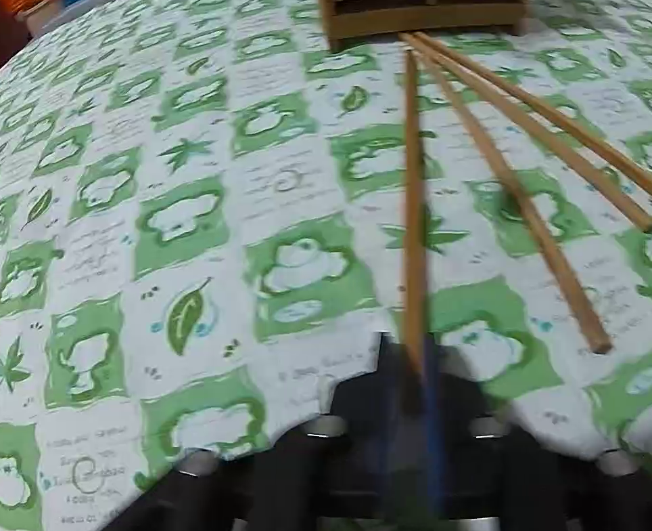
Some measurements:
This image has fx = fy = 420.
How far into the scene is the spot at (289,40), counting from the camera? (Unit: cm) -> 25.7 centimeters
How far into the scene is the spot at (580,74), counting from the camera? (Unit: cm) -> 20.1 centimeters
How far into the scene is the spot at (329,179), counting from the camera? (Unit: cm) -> 17.4 centimeters
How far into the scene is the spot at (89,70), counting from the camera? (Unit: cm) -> 29.4 centimeters
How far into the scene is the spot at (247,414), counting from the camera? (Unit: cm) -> 12.3 centimeters
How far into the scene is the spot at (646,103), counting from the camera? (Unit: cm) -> 18.0 centimeters
